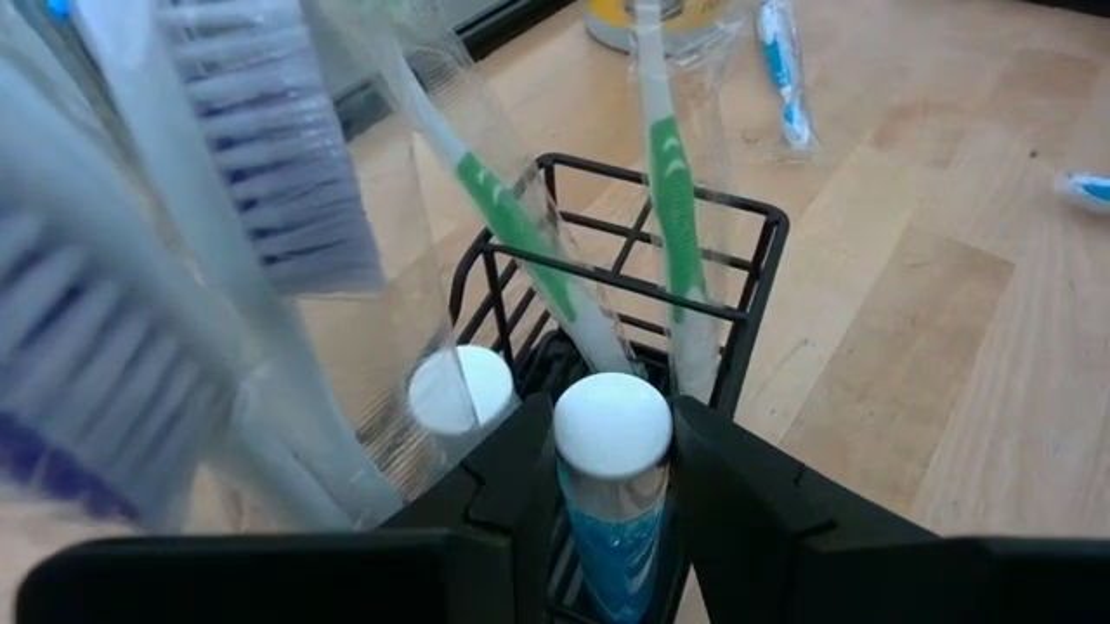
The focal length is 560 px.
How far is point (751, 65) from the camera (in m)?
0.37
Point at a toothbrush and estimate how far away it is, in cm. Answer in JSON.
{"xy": [668, 165], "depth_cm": 13.9}
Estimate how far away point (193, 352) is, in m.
0.07
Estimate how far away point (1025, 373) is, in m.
0.23
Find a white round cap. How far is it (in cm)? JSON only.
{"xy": [611, 409], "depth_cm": 10.3}
